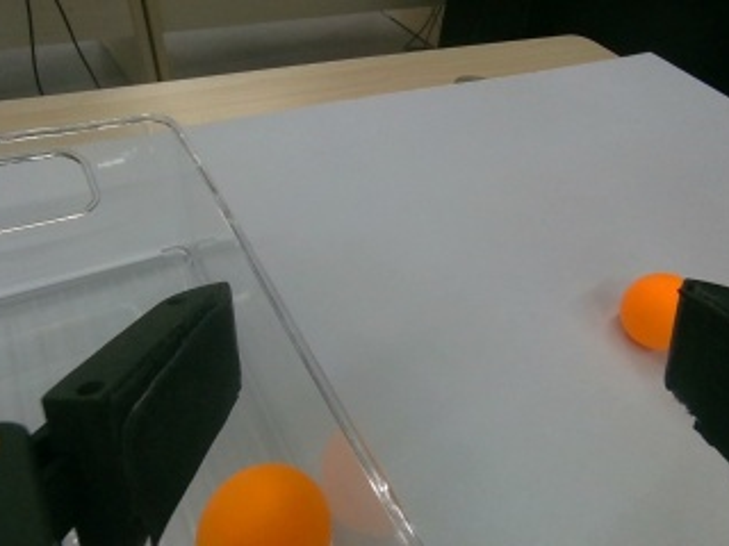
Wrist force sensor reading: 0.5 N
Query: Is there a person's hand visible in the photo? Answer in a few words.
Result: No, none is visible.
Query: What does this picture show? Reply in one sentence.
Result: A dark two-fingered gripper is held over a table with a white surface, a clear plastic container and bright orange balls.
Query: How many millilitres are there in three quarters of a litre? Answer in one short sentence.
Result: Three quarters of a litre is 750 millilitres.
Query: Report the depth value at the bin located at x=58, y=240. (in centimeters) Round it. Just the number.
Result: 24
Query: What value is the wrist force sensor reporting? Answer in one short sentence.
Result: The wrist force sensor reads 0.5 N.
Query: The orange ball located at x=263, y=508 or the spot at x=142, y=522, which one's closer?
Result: spot at x=142, y=522
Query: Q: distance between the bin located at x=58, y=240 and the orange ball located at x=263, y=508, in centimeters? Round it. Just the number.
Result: 17
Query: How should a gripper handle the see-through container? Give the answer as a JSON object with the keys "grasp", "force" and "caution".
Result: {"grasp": "pinch the rim or side wall", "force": "gentle to moderate", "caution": "keep it level so nothing inside rolls out, and avoid cracking the plastic"}
